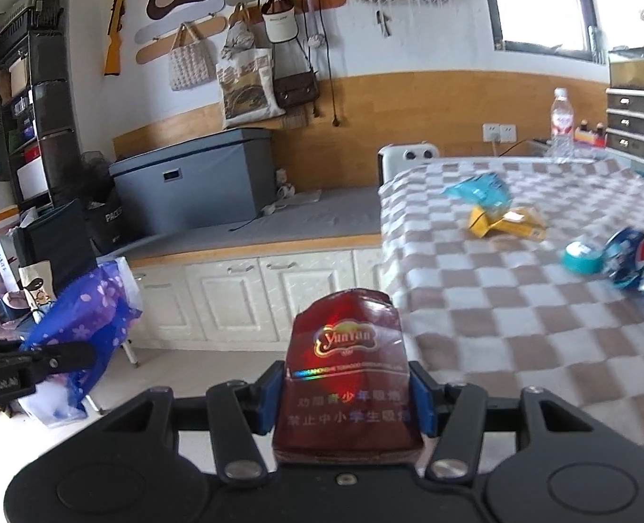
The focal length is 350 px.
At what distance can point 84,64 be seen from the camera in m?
1.427

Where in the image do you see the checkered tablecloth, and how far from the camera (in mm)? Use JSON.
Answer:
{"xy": [508, 332], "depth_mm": 238}

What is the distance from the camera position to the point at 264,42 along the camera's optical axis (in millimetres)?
1410

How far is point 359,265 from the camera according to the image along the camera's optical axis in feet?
3.967

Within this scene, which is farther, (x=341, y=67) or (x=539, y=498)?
(x=341, y=67)

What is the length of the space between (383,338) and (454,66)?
1637 mm

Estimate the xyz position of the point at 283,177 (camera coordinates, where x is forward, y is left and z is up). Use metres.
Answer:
(1.664, 0.186, 0.403)

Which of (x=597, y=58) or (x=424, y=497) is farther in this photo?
(x=597, y=58)

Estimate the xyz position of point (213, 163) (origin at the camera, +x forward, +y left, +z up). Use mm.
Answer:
(1348, 445, 400)

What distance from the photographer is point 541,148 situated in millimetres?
1278

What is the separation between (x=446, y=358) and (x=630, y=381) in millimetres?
138

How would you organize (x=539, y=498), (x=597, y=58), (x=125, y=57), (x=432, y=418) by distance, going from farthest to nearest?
(x=125, y=57) → (x=597, y=58) → (x=432, y=418) → (x=539, y=498)

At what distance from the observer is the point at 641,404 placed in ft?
0.452

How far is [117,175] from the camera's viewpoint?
1.435 meters

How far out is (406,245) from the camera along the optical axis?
424mm

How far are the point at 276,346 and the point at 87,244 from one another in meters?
0.921

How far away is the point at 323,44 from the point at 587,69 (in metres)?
1.324

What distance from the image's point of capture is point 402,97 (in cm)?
145.7
